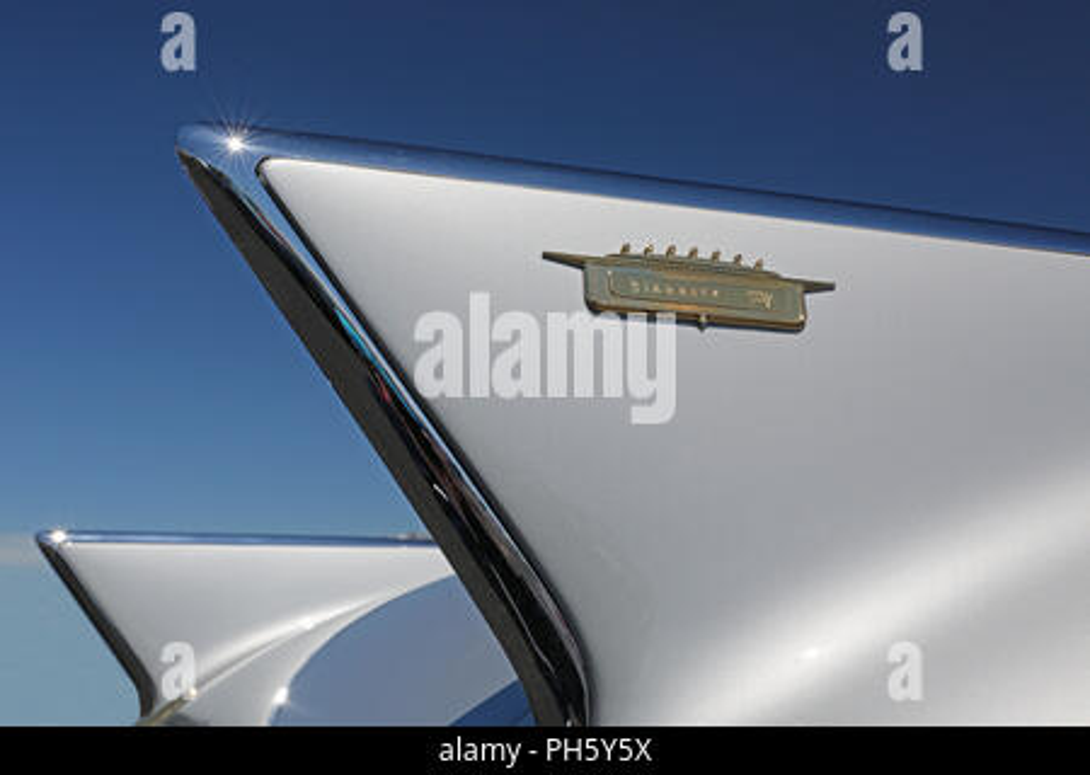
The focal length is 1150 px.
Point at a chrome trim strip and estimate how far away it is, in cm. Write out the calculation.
Pixel: (391, 412)
Edges: (211, 127), (584, 722)
Size in the image = √((584 - 211)² + (722 - 127)²) = 702 px
True size ≈ 32.2 cm
Distance from the camera = focal length · true size / size in the image = 1150 · 32.2 / 702 = 52.7 cm
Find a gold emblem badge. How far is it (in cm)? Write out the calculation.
Pixel: (693, 286)
Edges: (546, 257), (832, 289)
Size in the image = √((832 - 546)² + (289 - 257)²) = 288 px
True size ≈ 13.8 cm
Distance from the camera = focal length · true size / size in the image = 1150 · 13.8 / 288 = 55.1 cm
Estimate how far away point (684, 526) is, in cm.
53.6
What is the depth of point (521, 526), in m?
0.524
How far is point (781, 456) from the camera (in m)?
0.557
